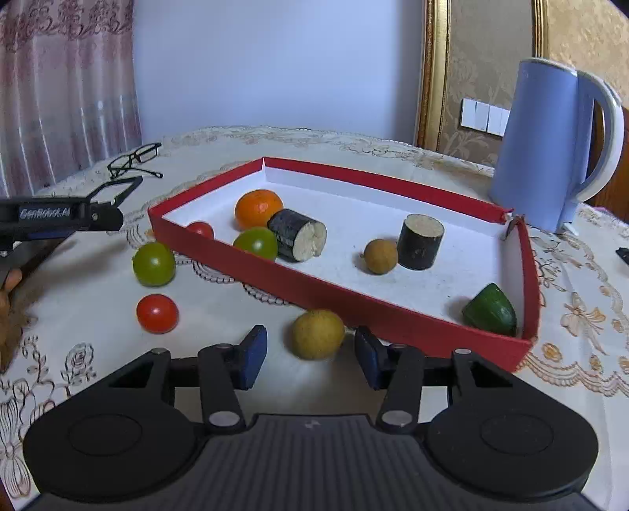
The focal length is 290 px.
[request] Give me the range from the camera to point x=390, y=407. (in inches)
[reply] 2.4 inches
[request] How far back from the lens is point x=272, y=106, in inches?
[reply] 37.7 inches
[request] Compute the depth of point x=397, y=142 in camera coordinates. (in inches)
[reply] 24.6 inches
